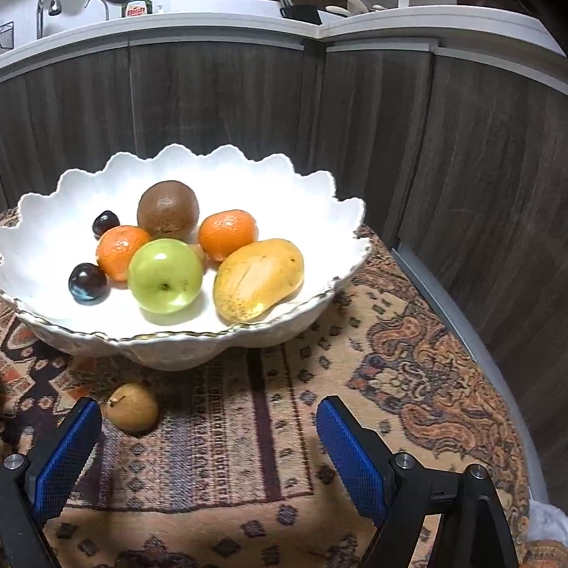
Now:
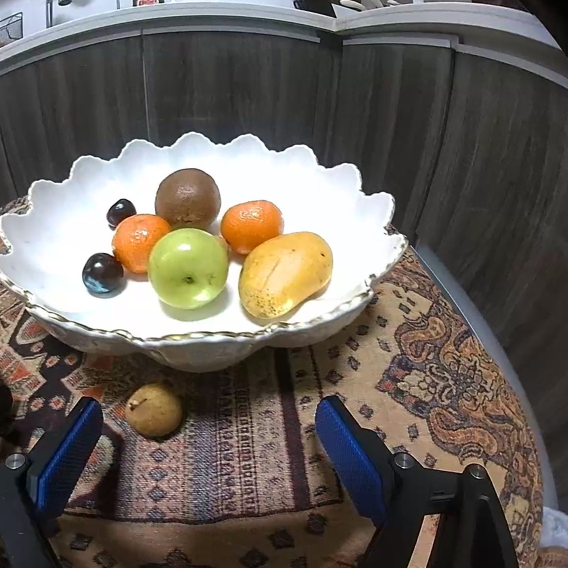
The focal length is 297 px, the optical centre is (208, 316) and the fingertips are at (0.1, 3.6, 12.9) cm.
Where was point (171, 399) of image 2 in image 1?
[147, 396]
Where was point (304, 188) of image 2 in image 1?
[281, 195]
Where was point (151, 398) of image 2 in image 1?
[129, 395]
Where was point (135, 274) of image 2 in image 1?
[118, 283]
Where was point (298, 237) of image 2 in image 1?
[270, 244]
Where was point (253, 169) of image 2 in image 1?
[233, 178]
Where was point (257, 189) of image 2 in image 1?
[236, 198]
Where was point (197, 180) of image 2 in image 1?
[176, 192]
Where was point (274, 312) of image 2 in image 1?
[245, 315]
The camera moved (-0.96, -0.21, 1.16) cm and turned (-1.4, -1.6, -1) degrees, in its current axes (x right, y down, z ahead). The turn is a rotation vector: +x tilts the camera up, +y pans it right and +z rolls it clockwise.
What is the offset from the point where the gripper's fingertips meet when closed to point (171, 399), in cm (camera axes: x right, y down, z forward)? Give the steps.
Match in image 1: (147, 396)
Lens distortion: too large to triangulate
Depth ~ 12.9 cm
Right of the camera = (x - centre x) * depth / focal length = (171 - 208) * 12.9 / 297 = -1.6 cm
Down from the camera = (y - centre y) * depth / focal length = (399 - 316) * 12.9 / 297 = 3.6 cm
Offset = (right, down, depth) - fingertips = (-1.6, 3.6, 12.9) - (0.1, 3.6, 12.9) = (-1.7, 0.0, 0.0) cm
If I closed now, would that point be between the fingertips? yes
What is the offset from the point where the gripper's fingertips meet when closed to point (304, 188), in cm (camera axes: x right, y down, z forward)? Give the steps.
Match in image 1: (281, 195)
Lens distortion: too large to triangulate
Depth ~ 24.6 cm
Right of the camera ~ 8.9 cm
Down from the camera ~ -11.9 cm
Offset = (right, down, depth) - fingertips = (8.9, -11.9, 24.6) - (0.1, 3.6, 12.9) = (8.8, -15.5, 11.7) cm
If I closed now, would that point be between the fingertips? no
